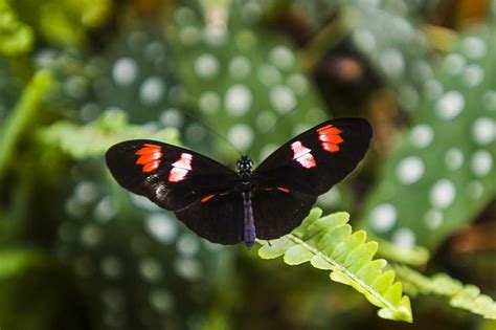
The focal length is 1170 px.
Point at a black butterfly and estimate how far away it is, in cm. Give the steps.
Pixel: (242, 190)
Endpoints: (122, 185), (357, 165)
Apparent span = √((357 - 122)² + (185 - 165)²) = 236 px
Physical span ≈ 6.2 cm
Depth = focal length × physical span / apparent span = 1170 × 6.2 / 236 = 30.7 cm
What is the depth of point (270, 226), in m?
0.31
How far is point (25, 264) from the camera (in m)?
0.45
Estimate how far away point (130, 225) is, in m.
0.45
